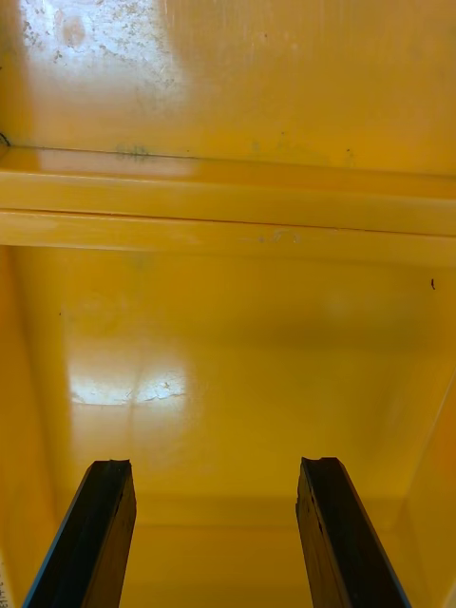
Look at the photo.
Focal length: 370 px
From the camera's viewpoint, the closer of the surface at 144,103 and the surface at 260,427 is the surface at 144,103.
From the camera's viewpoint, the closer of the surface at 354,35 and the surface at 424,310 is the surface at 354,35.
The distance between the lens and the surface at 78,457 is 29.2 cm.
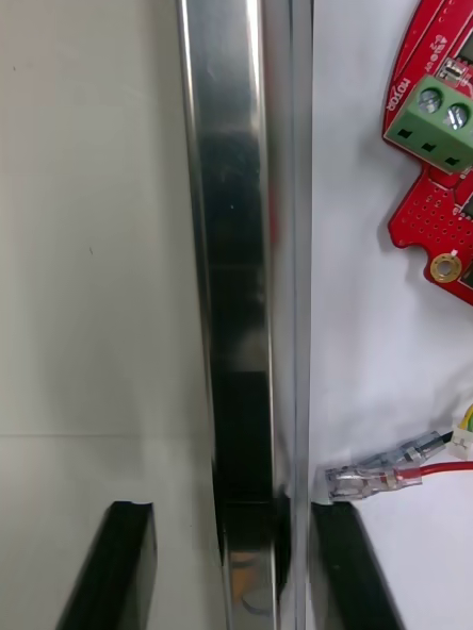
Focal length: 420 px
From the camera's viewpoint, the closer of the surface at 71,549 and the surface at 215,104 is the surface at 215,104.
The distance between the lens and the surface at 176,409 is 10.4 cm.
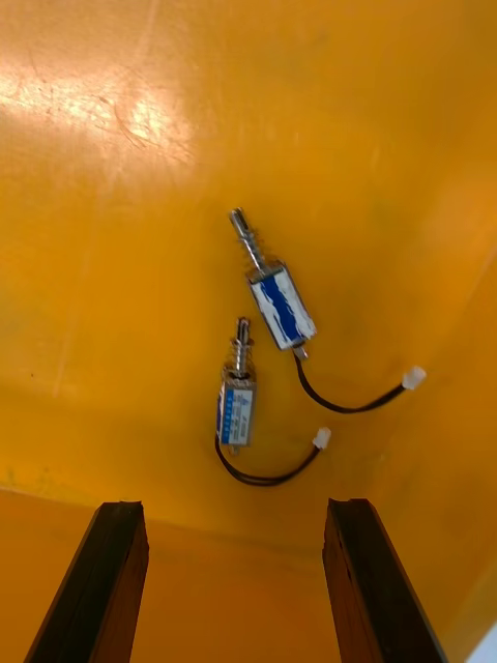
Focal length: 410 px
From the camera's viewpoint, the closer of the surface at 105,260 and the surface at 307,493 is the surface at 105,260.
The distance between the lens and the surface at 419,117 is 14.4 cm.
